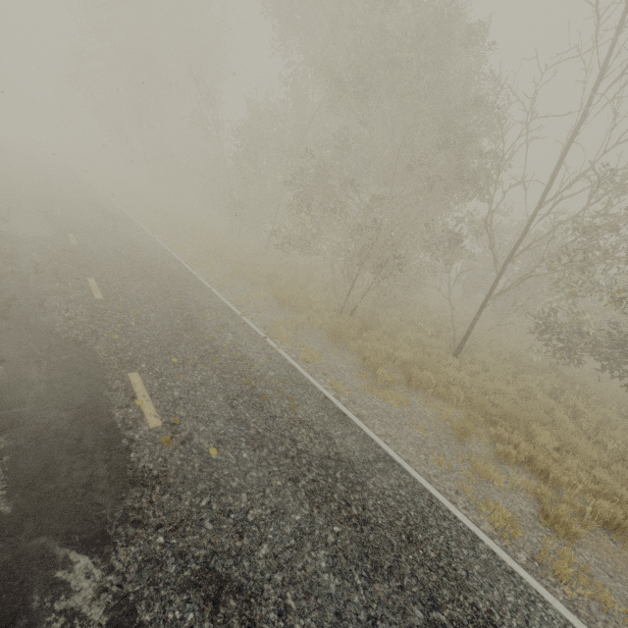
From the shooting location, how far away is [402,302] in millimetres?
16906

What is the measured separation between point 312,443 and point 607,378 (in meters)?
17.0

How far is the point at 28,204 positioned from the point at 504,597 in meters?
20.9

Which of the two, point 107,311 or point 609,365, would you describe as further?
point 609,365

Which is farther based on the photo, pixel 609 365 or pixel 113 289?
pixel 609 365

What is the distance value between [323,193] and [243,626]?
15.4 m

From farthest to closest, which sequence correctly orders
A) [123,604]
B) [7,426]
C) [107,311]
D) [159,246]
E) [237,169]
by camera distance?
[237,169] → [159,246] → [107,311] → [7,426] → [123,604]

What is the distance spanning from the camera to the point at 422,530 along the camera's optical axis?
454 centimetres

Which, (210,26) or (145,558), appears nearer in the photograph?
(145,558)

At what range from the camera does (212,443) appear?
4.86 meters

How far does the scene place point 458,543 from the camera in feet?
14.9

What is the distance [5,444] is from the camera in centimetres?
396

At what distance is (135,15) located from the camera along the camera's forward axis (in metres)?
25.6

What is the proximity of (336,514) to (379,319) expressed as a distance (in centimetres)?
1011

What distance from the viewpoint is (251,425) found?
17.9 ft

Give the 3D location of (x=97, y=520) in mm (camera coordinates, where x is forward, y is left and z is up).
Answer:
(3451, 2378, -2270)

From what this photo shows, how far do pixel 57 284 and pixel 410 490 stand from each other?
378 inches

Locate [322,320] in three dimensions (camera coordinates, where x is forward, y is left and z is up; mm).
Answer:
(11750, -312, -239)

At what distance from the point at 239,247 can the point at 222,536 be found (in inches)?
685

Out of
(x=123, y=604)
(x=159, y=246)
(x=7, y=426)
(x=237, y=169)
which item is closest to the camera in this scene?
(x=123, y=604)

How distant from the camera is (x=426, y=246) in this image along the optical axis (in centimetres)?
1469

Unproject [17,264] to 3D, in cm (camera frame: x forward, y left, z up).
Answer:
(866, 818, 137)

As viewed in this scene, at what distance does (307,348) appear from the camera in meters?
9.27
